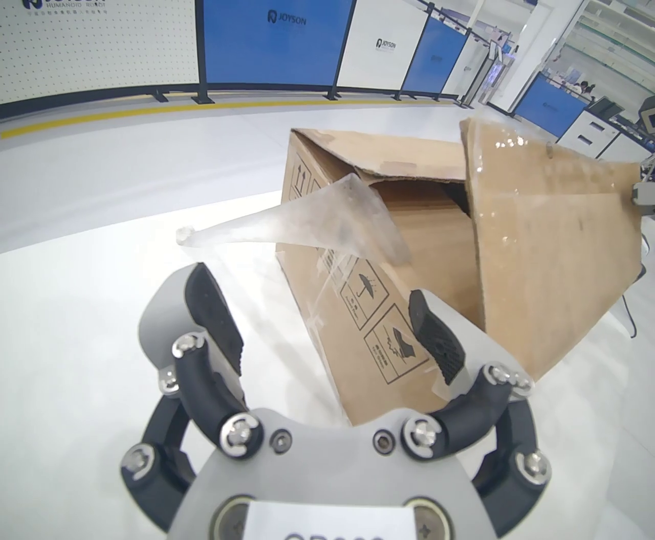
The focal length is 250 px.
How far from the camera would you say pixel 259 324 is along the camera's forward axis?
0.260 metres

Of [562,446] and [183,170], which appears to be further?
[183,170]

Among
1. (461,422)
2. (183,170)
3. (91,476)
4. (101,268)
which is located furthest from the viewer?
(183,170)

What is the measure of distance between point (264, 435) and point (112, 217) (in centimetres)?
135.7

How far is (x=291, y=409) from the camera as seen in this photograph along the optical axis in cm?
22.0

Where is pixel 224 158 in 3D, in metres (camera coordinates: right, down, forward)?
(-0.673, -0.689, 1.480)

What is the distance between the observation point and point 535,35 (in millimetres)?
4021

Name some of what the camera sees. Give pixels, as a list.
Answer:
- loose tape strip (317, 224)

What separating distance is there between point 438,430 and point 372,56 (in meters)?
3.526

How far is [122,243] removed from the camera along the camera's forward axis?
0.274 metres

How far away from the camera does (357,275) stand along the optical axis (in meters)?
0.173

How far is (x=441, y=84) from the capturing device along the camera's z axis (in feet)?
12.360

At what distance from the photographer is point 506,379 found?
76mm

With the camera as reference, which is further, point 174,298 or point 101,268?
point 101,268

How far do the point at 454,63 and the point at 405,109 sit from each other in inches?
57.16

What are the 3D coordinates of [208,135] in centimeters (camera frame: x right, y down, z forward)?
(-83.9, -90.3, 158.8)

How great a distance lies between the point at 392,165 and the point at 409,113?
3.656 meters

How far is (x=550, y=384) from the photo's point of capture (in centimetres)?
30.5
